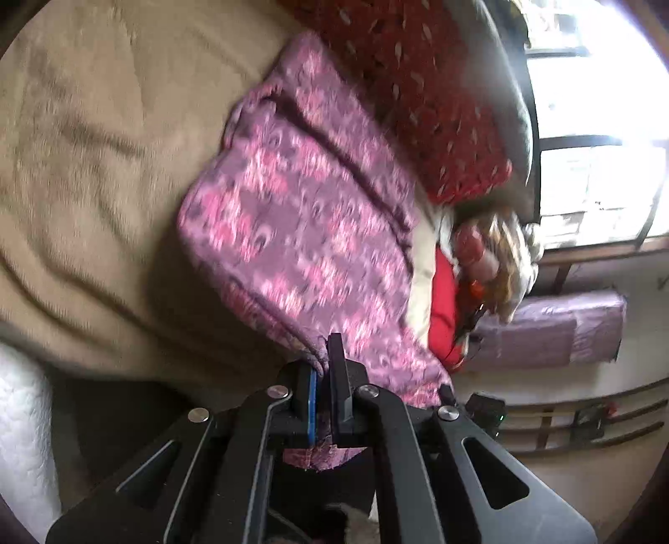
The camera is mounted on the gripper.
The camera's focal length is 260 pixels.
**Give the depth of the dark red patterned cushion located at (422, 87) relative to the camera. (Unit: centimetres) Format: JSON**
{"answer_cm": 42.4}

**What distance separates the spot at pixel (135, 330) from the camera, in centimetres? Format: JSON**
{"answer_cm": 13.2}

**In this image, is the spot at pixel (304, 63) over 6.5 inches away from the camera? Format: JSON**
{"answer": true}

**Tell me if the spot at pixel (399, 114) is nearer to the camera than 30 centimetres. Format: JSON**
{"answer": false}

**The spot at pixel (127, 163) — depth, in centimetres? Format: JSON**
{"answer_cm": 12.4}

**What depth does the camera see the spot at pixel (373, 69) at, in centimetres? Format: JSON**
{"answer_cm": 41.6}

